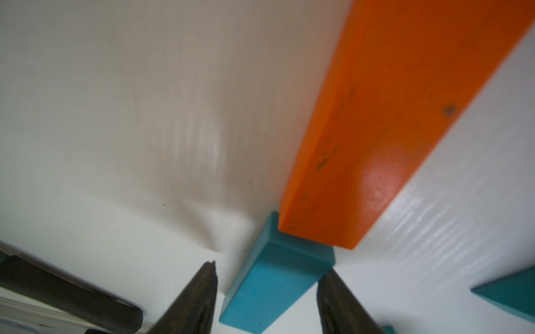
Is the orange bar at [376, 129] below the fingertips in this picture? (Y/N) N.
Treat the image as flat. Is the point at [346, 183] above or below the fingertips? Above.
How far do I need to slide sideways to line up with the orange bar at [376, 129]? Right: 27 mm.
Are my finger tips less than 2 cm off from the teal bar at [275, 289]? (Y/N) Y.
